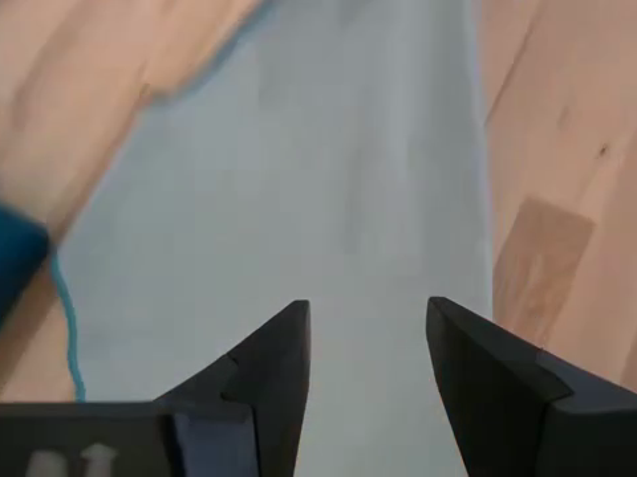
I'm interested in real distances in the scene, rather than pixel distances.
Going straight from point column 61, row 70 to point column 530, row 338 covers 40.5 centimetres.
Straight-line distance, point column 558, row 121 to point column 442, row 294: 14.5 centimetres.
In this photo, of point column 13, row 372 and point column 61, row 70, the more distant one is point column 61, row 70.
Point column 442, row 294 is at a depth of 27.2 centimetres.
